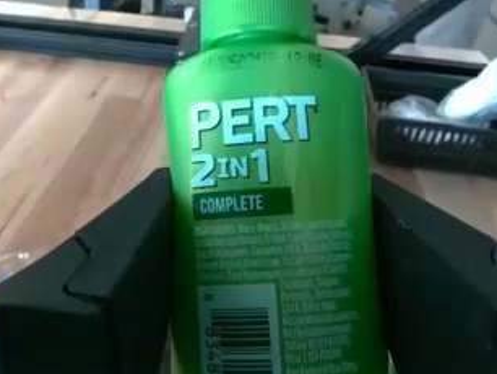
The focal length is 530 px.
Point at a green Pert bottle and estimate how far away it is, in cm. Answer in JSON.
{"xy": [276, 314], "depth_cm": 8.5}
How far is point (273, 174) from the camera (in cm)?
8.9
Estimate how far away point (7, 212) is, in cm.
37.4
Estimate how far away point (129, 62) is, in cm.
62.8
